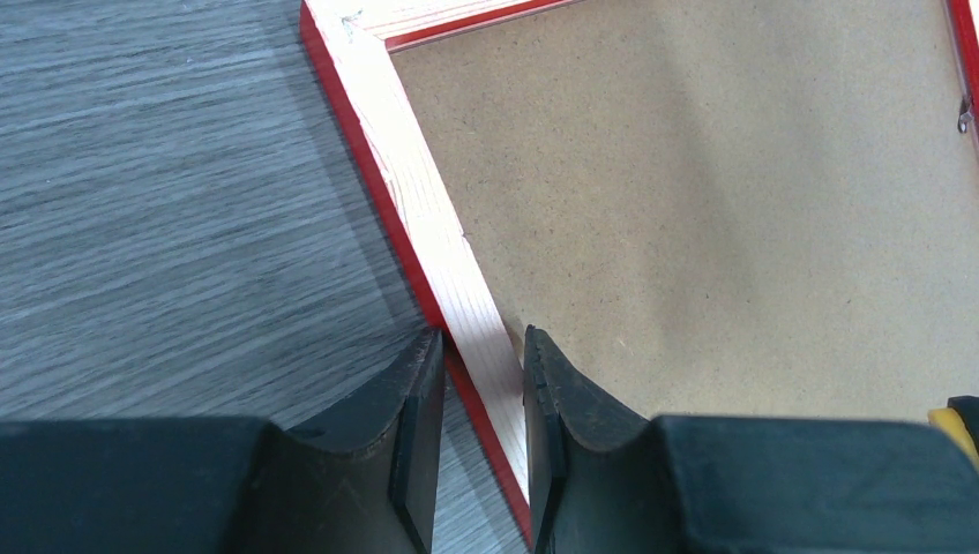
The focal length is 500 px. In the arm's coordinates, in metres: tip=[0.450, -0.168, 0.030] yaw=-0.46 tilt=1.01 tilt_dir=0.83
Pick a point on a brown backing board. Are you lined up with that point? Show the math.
Brown backing board: at (704, 158)
Where the gripper would land if lowered vertically: (481, 340)
Offset right in the image ≈ 0.091 m
Offset up in the image ≈ 0.067 m
Image right, in the arm's axes = (cos(yaw), sin(yaw)) = (cos(-0.46), sin(-0.46)) = (0.896, -0.444)
Image up, in the arm's axes = (-sin(yaw), cos(yaw)) = (0.444, 0.896)
Move = offset right × image right + offset up × image up = 0.091 × (0.896, -0.444) + 0.067 × (0.444, 0.896) = (0.111, 0.020) m
Goal = tip + move = (0.450, -0.168) + (0.111, 0.020) = (0.561, -0.148) m
Distance to move = √(0.111² + 0.020²) = 0.113 m
Lined up (within 0.02 m)? 0.113 ≥ 0.02, so no
